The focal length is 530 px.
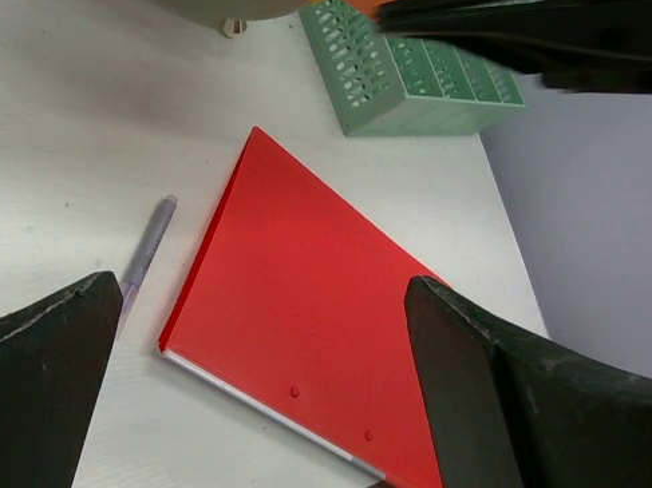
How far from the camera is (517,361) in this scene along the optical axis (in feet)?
0.285

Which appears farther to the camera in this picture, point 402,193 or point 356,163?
point 402,193

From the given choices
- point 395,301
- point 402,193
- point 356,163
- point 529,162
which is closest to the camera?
point 395,301

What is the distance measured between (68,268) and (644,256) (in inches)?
29.72

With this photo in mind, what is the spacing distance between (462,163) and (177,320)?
54.5cm

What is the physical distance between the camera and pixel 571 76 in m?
0.214

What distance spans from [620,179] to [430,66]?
0.339 meters

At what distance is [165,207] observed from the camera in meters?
0.392

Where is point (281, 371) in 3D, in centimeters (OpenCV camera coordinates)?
(-3.5, 9.9, 41.2)

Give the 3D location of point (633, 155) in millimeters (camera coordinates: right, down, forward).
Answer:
(437, -127, 779)

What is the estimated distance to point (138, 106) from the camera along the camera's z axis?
0.410 meters

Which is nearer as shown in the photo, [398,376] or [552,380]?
[552,380]

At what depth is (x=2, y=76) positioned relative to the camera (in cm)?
33.6

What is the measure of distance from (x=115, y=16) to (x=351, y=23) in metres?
0.259

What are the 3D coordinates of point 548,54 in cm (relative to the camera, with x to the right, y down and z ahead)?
(8.4, -7.2, 20.3)

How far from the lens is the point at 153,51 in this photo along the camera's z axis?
17.22 inches

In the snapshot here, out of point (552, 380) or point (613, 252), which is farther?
point (613, 252)

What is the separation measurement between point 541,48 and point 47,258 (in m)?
0.299

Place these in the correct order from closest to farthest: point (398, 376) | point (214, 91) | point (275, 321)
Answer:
point (275, 321) < point (214, 91) < point (398, 376)

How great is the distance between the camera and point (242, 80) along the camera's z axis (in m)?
0.507

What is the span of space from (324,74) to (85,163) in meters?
0.326

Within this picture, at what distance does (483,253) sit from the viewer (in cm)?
73.5

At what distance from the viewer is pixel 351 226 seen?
0.548 metres
